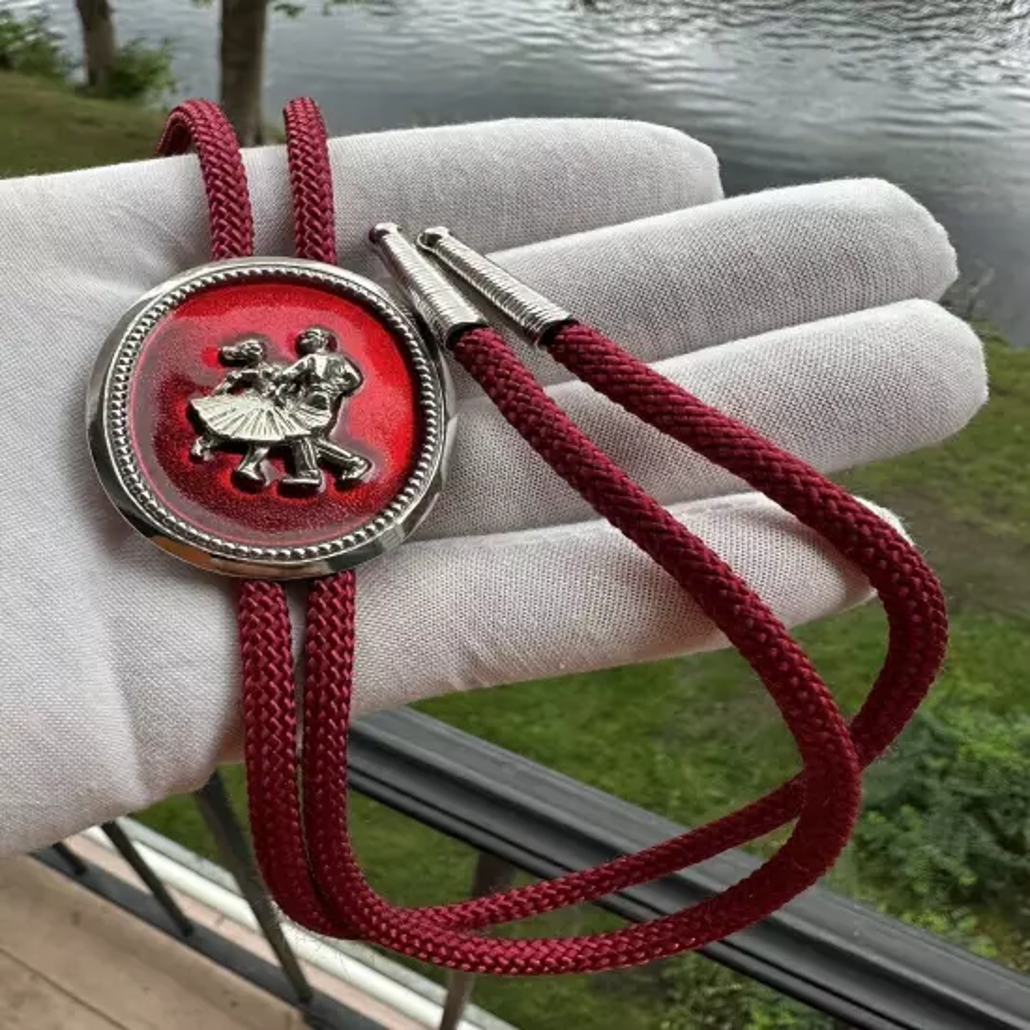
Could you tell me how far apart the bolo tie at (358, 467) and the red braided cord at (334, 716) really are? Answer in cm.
They're about 3.2 cm apart.
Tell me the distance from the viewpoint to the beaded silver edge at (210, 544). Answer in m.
0.217 m from the camera.
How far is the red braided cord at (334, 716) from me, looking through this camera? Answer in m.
It's roughly 0.215 m from the lens.
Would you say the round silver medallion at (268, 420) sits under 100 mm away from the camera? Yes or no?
No
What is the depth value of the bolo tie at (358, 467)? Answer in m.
About 0.225 m.
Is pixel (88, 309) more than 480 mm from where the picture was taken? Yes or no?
No
